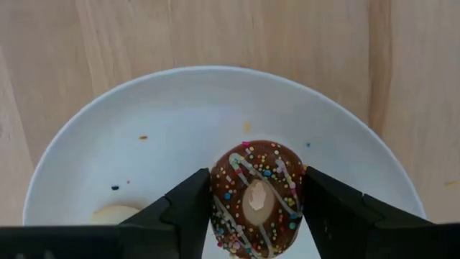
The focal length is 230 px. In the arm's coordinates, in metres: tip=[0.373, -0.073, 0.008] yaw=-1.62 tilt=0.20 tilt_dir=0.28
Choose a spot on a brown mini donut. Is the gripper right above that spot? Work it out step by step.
Brown mini donut: pixel (256, 198)
Spot straight below the gripper: (253, 172)
Error right in the image ≈ 0.001 m
Error up in the image ≈ -0.003 m
Image right, in the arm's axes = (cos(yaw), sin(yaw)) = (cos(-1.62), sin(-1.62)) = (-0.049, -0.999)
Image up, in the arm's axes = (-sin(yaw), cos(yaw)) = (0.999, -0.049)
Move = error right × image right + error up × image up = 0.001 × (-0.049, -0.999) + (-0.003) × (0.999, -0.049) = (-0.003, -0.001) m
Target = tip + move = (0.373, -0.073) + (-0.003, -0.001) = (0.370, -0.074) m
Length of the move = √((-0.003)² + (-0.001)²) = 0.003 m
Lined up (within 0.02 m)? 0.003 < 0.02, so yes
